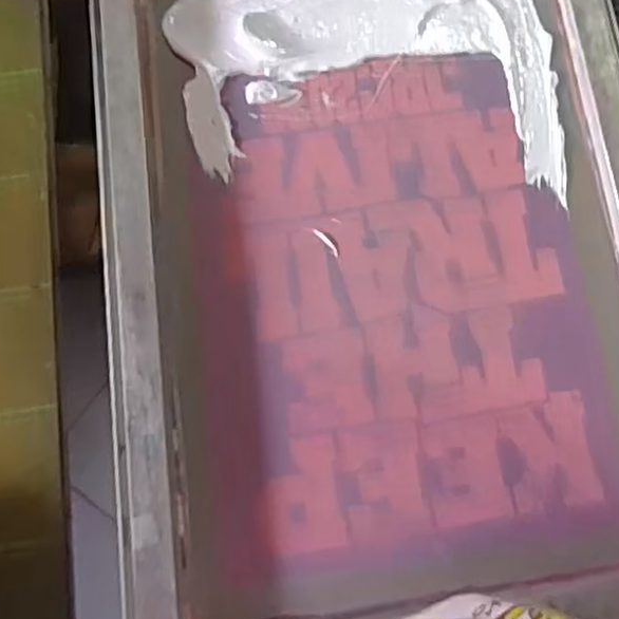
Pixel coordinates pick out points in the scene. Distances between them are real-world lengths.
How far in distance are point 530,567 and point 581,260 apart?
255 millimetres

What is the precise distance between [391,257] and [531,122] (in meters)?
0.18

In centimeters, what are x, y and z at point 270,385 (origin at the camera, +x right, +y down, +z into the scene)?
(-2.7, 5.8, 61.1)

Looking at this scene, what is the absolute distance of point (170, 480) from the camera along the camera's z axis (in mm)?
608

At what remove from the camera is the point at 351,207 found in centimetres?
63.7

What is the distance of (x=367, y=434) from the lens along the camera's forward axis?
0.60 m

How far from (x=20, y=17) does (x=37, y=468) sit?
412mm

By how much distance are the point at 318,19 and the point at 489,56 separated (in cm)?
16.6

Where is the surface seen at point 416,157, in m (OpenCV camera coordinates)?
(0.100, -0.140, 0.638)

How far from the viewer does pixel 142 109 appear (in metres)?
0.64

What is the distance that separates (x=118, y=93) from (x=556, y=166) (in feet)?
1.29

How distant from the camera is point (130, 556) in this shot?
1.897 ft

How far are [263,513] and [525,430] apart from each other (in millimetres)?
220

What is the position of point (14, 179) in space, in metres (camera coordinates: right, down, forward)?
(-0.257, -0.120, 0.666)

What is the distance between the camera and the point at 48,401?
2.079 ft

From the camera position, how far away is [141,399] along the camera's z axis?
0.60 metres

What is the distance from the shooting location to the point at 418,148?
0.64 metres

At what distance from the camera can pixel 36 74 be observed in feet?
2.24
